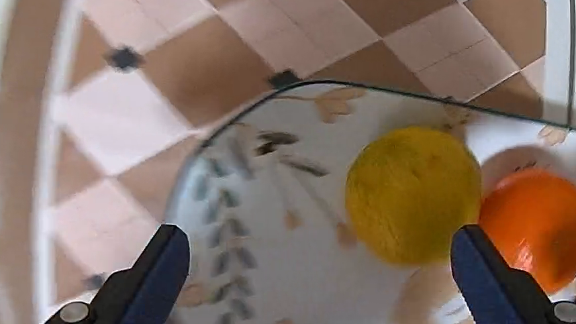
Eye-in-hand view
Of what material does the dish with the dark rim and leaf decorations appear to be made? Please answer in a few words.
Glazed ceramic, apparently
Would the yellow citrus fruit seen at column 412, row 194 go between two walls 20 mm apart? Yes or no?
No
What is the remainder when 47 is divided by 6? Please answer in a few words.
The remainder is 5
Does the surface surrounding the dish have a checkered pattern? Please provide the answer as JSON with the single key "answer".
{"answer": "yes"}
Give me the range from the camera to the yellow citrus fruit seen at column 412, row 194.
140 mm
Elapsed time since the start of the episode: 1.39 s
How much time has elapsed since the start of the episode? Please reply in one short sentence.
The elapsed time is 1.39 seconds.
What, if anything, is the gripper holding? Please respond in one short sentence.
The gripper is not holding anything.
